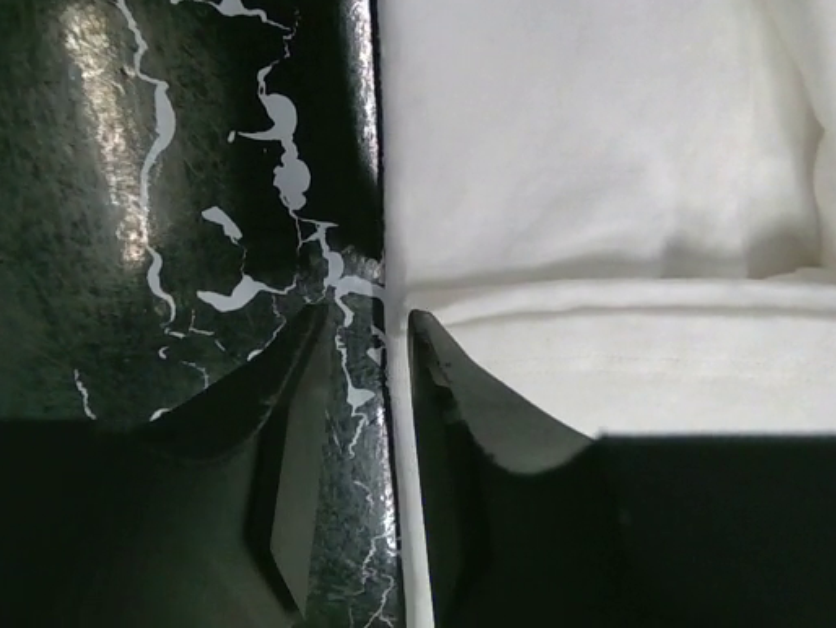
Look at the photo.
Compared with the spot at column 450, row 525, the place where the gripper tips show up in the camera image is higher.
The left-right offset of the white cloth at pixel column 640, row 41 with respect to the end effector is 6 cm right.
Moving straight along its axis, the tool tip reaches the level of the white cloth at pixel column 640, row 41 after 5 cm.
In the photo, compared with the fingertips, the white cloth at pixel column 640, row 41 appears higher.
